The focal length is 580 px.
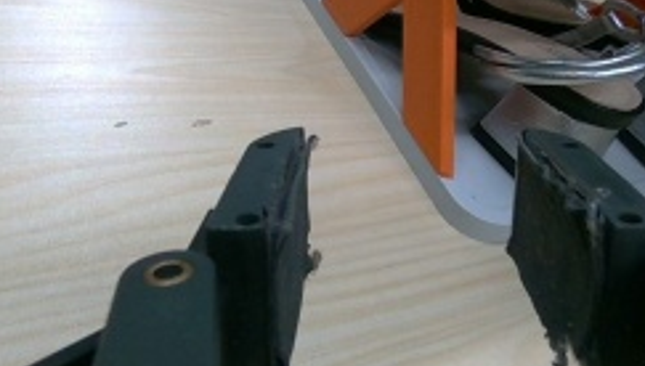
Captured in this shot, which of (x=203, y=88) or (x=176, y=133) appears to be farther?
(x=203, y=88)

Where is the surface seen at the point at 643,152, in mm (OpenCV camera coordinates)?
(176, -16, 302)

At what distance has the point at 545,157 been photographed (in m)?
0.091

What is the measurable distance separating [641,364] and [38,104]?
0.233m

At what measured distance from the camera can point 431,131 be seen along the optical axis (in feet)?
0.828

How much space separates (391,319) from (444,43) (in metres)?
0.115

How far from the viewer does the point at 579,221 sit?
0.249 feet

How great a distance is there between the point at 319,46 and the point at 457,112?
0.287 ft

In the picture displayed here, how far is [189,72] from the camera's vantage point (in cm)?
27.7

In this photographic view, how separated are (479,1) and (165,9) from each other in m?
0.197

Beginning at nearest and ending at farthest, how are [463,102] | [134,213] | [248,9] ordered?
[134,213] < [463,102] < [248,9]

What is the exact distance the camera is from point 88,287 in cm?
19.0

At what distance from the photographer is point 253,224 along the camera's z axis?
77mm

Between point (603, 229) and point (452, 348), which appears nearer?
point (603, 229)

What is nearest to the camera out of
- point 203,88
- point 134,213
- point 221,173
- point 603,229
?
point 603,229

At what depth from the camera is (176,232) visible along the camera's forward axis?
21.2 centimetres

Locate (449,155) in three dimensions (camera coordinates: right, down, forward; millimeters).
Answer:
(57, -12, 251)

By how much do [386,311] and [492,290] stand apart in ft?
0.160

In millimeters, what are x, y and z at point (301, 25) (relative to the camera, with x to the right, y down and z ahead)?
(-12, -92, 332)

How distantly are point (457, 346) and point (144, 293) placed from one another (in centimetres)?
16.2

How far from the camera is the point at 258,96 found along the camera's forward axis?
27.7 cm

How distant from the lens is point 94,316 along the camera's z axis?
184 mm

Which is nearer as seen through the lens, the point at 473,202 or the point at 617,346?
the point at 617,346
